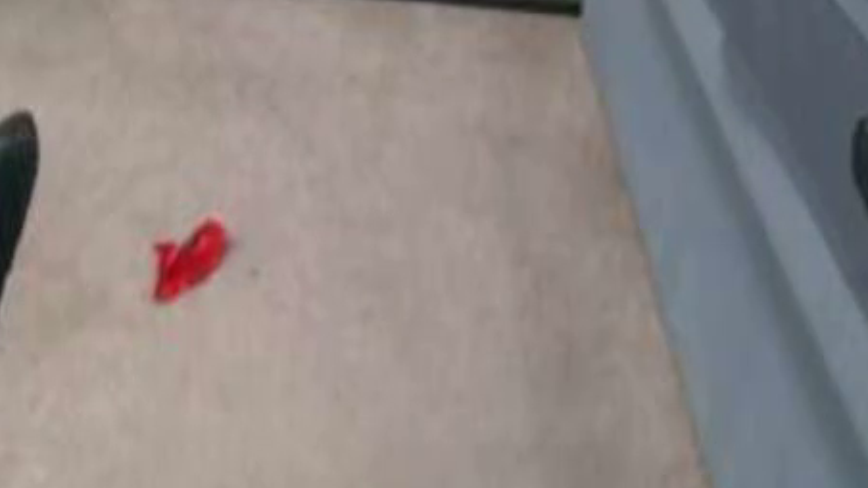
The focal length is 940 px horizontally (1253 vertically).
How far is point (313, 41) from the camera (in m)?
1.09
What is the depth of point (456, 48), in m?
1.11
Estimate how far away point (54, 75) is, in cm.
99.0
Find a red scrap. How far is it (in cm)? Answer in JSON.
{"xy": [187, 262], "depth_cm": 80.2}
